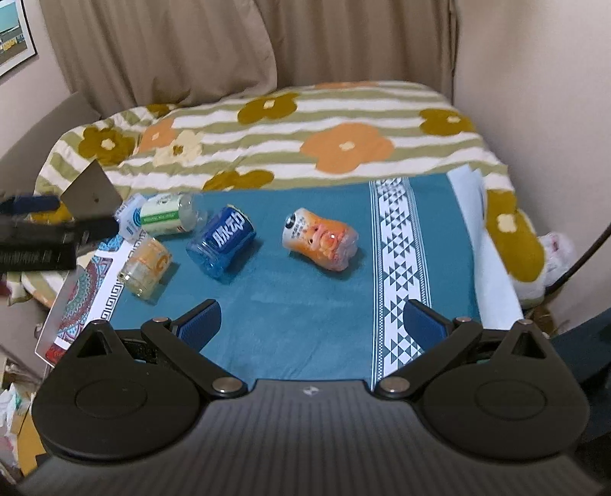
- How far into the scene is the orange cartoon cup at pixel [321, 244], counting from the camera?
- Around 33.3 centimeters
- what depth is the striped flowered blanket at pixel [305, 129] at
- Around 93.9 centimeters
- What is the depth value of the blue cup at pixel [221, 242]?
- Around 35.1 centimeters
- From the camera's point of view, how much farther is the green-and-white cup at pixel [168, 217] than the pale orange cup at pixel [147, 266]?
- Around 5.6 centimeters
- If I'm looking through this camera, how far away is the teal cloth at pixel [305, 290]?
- Around 35.0 centimeters
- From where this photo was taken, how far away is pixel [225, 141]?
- Around 102.6 centimeters
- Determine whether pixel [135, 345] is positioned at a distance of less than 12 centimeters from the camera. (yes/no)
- Yes
